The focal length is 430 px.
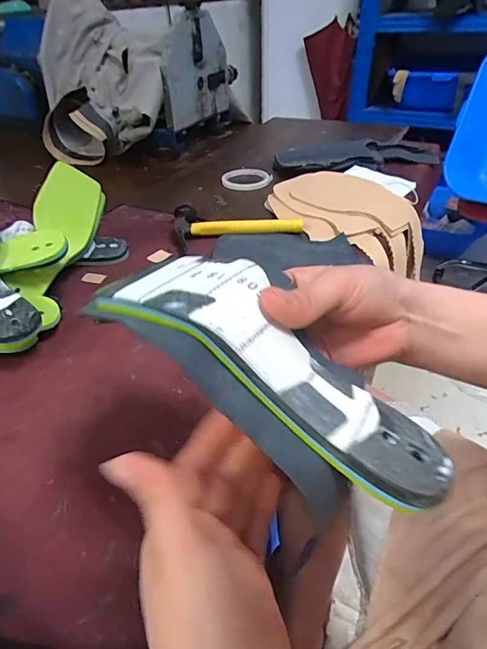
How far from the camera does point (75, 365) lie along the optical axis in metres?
0.430

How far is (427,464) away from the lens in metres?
0.208

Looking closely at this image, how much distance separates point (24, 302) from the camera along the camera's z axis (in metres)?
0.438

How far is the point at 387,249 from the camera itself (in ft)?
2.106

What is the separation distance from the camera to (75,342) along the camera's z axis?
46.7 cm

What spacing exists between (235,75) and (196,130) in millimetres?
186

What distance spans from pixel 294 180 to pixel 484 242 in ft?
4.591

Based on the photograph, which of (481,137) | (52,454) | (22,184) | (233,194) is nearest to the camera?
(52,454)

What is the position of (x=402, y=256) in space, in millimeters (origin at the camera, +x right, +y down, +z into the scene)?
(249, -106, 665)

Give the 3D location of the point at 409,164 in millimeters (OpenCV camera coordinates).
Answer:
(338, -326, 867)

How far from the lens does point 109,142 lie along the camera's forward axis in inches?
35.54

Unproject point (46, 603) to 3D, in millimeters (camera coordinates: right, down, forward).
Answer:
(-128, 181, 276)

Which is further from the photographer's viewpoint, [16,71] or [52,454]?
[16,71]

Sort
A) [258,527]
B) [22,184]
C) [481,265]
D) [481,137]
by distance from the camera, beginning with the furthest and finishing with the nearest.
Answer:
1. [481,265]
2. [481,137]
3. [22,184]
4. [258,527]

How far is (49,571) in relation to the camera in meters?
0.291

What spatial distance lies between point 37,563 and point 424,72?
228.4 centimetres

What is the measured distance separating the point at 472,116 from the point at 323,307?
58.56 inches

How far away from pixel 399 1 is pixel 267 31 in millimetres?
662

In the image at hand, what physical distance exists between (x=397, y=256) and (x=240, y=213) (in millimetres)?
276

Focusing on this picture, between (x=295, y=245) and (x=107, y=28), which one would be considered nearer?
(x=295, y=245)

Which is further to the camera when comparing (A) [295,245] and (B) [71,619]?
(A) [295,245]

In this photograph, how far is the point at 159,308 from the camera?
0.215 metres

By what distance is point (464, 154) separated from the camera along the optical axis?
1.398 m
